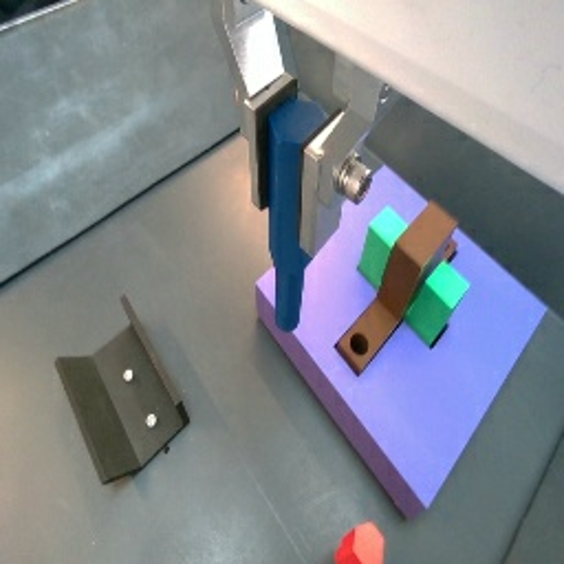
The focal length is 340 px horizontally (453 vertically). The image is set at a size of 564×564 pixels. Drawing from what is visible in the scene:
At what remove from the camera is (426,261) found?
30.0 centimetres

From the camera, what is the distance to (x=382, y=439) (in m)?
0.311

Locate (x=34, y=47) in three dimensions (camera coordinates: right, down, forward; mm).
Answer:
(-314, -229, 444)

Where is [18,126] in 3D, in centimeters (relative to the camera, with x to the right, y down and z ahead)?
(-33.2, -15.0, 44.0)

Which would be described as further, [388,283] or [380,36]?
[388,283]

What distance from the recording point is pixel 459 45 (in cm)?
6.1

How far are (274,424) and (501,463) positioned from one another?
238mm

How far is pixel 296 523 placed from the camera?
0.328 meters

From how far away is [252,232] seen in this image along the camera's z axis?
1.592 ft

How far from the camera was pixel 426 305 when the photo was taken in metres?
0.334

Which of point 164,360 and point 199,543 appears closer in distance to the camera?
point 199,543

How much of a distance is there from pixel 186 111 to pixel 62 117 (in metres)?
0.170

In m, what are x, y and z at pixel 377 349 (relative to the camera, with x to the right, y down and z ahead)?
(0.101, 0.050, 0.340)

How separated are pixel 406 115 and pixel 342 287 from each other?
25.2 cm

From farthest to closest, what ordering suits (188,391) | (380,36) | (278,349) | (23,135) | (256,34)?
(23,135) → (278,349) → (188,391) → (256,34) → (380,36)

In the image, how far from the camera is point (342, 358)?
345 millimetres

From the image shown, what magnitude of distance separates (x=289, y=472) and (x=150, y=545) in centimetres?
14.0

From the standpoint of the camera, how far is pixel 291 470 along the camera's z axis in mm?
349

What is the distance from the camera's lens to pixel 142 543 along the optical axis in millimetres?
319

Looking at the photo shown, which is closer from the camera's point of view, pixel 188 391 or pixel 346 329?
pixel 346 329

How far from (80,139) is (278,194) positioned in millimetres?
449

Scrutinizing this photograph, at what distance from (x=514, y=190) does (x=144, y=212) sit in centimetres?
49.9

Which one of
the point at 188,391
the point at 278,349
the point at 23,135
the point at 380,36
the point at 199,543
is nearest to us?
the point at 380,36
